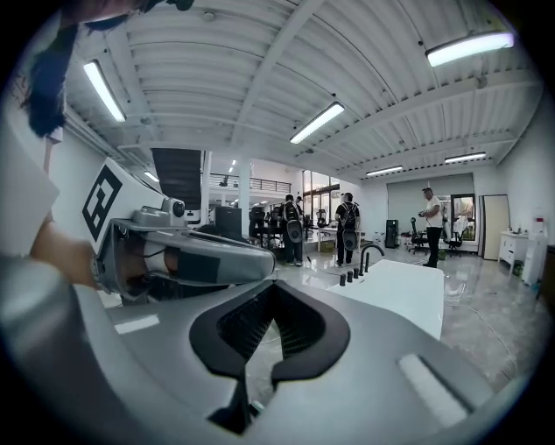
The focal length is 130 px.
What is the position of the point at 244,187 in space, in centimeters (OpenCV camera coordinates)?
(-77.4, -83.6, 300.4)

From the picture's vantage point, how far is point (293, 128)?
90.64 inches

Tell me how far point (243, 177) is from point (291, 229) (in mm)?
1641

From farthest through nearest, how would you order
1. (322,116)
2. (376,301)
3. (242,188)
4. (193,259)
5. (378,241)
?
(378,241) → (242,188) → (322,116) → (376,301) → (193,259)

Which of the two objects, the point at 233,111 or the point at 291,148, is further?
the point at 291,148

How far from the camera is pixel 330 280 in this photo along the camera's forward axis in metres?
2.185

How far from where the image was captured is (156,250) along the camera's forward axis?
75mm

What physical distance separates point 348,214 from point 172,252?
3.030m

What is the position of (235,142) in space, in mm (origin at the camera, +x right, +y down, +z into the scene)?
(-926, -1779, 2597)

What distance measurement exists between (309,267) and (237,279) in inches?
117.76

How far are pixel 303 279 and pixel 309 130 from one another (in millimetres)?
2607

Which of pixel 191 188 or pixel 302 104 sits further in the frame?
pixel 191 188

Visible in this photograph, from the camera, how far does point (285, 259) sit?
3.206 m

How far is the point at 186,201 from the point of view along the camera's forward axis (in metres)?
3.119

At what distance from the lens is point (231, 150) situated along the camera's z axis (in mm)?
2745

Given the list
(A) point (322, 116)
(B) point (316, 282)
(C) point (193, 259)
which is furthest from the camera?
(B) point (316, 282)

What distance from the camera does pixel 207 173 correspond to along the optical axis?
3.007m

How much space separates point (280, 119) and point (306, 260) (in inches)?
125.16

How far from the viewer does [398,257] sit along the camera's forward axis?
295.1 cm

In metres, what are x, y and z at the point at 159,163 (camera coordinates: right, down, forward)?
(-3.110, -1.550, 2.621)

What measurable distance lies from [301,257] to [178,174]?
12.491 ft

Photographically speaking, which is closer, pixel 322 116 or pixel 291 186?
pixel 322 116

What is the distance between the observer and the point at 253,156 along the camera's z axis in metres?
3.046
